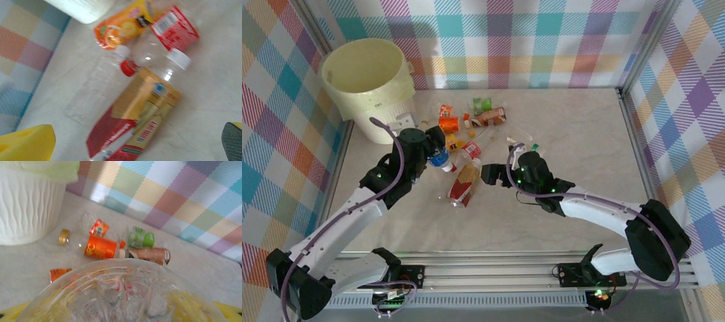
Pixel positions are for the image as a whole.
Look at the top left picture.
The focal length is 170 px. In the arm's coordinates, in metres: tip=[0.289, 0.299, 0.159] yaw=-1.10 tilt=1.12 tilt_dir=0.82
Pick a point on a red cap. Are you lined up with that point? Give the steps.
Red cap: at (128, 68)
Going straight down, the gripper lands at: (212, 151)
Gap right in the image ≈ -0.090 m
Gap up in the image ≈ 0.125 m
Image right, in the arm's axes = (cos(yaw), sin(yaw)) = (cos(-1.10), sin(-1.10)) = (0.454, -0.891)
Image up, in the arm's axes = (-sin(yaw), cos(yaw)) = (0.891, 0.454)
Move = gap right · image right + gap up · image up = -0.090 · (0.454, -0.891) + 0.125 · (0.891, 0.454) = (0.071, 0.137) m
Goal = tip + move = (0.289, 0.299) + (0.071, 0.137) = (0.360, 0.436) m
Length of the move = √(0.071² + 0.137²) = 0.154 m
Lined up (within 0.02 m)? 0.154 ≥ 0.02, so no
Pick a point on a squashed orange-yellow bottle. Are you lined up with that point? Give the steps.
Squashed orange-yellow bottle: at (123, 24)
Going straight down, the gripper lands at: (212, 151)
Gap right in the image ≈ -0.094 m
Gap up in the image ≈ 0.213 m
Image right, in the arm's axes = (cos(yaw), sin(yaw)) = (cos(-1.10), sin(-1.10)) = (0.454, -0.891)
Image up, in the arm's axes = (-sin(yaw), cos(yaw)) = (0.891, 0.454)
Move = gap right · image right + gap up · image up = -0.094 · (0.454, -0.891) + 0.213 · (0.891, 0.454) = (0.147, 0.180) m
Goal = tip + move = (0.289, 0.299) + (0.147, 0.180) = (0.436, 0.479) m
Length of the move = √(0.147² + 0.180²) = 0.232 m
Lined up (within 0.02 m)? 0.232 ≥ 0.02, so no
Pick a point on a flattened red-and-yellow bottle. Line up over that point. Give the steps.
Flattened red-and-yellow bottle: at (138, 128)
Going straight down, the gripper lands at: (212, 151)
Gap right in the image ≈ -0.067 m
Gap up in the image ≈ 0.027 m
Image right, in the arm's axes = (cos(yaw), sin(yaw)) = (cos(-1.10), sin(-1.10)) = (0.454, -0.891)
Image up, in the arm's axes = (-sin(yaw), cos(yaw)) = (0.891, 0.454)
Move = gap right · image right + gap up · image up = -0.067 · (0.454, -0.891) + 0.027 · (0.891, 0.454) = (-0.006, 0.072) m
Goal = tip + move = (0.289, 0.299) + (-0.006, 0.072) = (0.283, 0.371) m
Length of the move = √((-0.006)² + 0.072²) = 0.072 m
Lined up to begin with (within 0.02 m)? 0.072 ≥ 0.02, so no
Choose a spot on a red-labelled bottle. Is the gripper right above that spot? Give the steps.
Red-labelled bottle: at (175, 29)
Going straight down, the gripper lands at: (212, 151)
Gap right in the image ≈ 0.003 m
Gap up in the image ≈ 0.144 m
Image right, in the arm's axes = (cos(yaw), sin(yaw)) = (cos(-1.10), sin(-1.10)) = (0.454, -0.891)
Image up, in the arm's axes = (-sin(yaw), cos(yaw)) = (0.891, 0.454)
Move = gap right · image right + gap up · image up = 0.003 · (0.454, -0.891) + 0.144 · (0.891, 0.454) = (0.130, 0.063) m
Goal = tip + move = (0.289, 0.299) + (0.130, 0.063) = (0.419, 0.362) m
Length of the move = √(0.130² + 0.063²) = 0.144 m
Lined up (within 0.02 m)? 0.144 ≥ 0.02, so no
